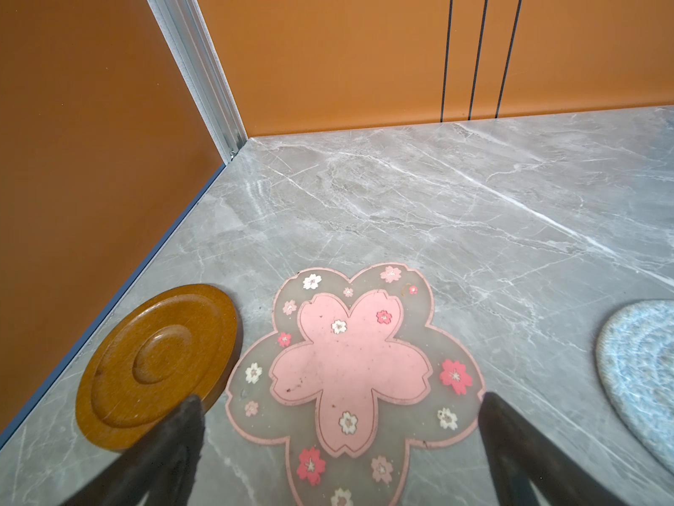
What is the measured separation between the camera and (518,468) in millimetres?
77

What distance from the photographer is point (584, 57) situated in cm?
32.9

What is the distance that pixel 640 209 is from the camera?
0.723 feet

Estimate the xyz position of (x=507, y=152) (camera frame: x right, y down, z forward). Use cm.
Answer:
(18.4, -10.2, 30.1)

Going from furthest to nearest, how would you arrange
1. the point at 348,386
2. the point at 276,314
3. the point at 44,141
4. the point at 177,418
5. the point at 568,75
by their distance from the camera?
the point at 568,75
the point at 44,141
the point at 276,314
the point at 348,386
the point at 177,418

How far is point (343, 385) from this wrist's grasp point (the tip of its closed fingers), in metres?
0.084

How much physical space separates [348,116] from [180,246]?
0.298 meters

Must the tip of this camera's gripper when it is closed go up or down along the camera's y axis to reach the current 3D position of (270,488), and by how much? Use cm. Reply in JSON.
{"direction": "down", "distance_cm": 6.4}

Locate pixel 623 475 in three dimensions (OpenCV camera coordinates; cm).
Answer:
(12.9, 9.3, 12.7)

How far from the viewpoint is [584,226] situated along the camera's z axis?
219mm

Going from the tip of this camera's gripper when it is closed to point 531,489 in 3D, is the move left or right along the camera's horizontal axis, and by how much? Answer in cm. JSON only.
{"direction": "right", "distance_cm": 5.3}

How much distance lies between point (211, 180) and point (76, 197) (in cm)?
20.2

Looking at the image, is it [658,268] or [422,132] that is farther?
[422,132]

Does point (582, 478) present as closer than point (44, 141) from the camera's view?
Yes

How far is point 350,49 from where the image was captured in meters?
0.374

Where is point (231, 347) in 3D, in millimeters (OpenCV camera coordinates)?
(-72, 60, 195)

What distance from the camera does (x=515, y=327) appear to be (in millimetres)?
178

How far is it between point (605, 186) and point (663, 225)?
0.166ft

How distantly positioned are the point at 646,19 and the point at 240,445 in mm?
533

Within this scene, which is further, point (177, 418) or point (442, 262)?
point (442, 262)

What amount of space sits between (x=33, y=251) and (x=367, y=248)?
11.44 inches

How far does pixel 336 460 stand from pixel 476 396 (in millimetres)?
83

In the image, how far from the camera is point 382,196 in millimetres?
289

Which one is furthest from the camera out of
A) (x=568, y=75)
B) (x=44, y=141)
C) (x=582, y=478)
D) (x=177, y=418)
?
(x=568, y=75)

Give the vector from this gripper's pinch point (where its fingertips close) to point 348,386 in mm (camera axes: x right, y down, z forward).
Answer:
(6, 26, 78)

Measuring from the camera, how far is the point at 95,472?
0.554ft

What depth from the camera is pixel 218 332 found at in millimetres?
206
